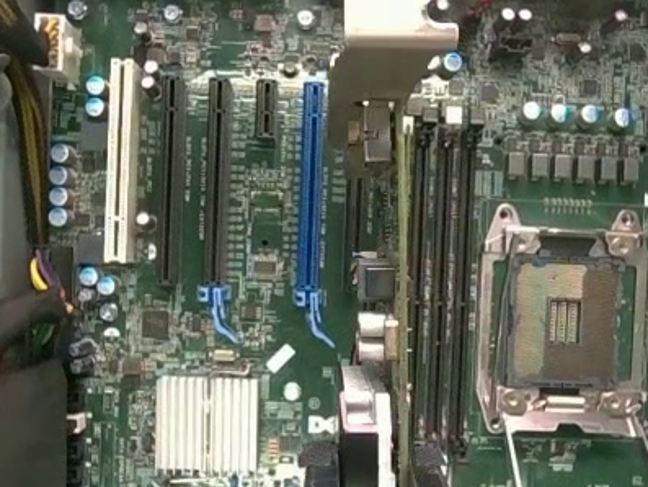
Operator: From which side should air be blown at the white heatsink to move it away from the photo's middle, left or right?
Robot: Right.
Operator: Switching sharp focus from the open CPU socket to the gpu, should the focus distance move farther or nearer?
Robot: Nearer.
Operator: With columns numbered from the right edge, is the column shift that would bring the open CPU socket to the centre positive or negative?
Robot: Positive.
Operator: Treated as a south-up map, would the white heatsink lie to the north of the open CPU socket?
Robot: Yes.
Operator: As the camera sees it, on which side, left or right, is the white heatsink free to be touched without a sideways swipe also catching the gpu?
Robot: Left.
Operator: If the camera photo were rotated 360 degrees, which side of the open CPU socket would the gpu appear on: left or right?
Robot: Left.
